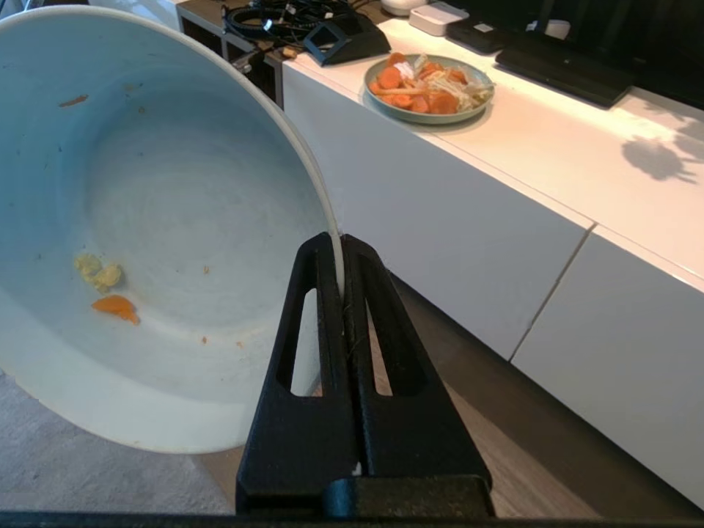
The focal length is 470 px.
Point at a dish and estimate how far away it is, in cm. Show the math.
Pixel: (441, 92)
Opposite edges: (365, 85), (493, 93)
Size in pixels = √((493 - 365)² + (93 - 85)²) = 128 px
Actual size ≈ 19.0 cm
Distance from the camera = focal length · actual size / size in pixels = 470 · 19.0 / 128 = 69.8 cm
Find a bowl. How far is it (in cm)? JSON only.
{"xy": [396, 112], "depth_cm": 69.1}
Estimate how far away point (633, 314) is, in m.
0.563
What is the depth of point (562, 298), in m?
0.631
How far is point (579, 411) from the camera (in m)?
0.711
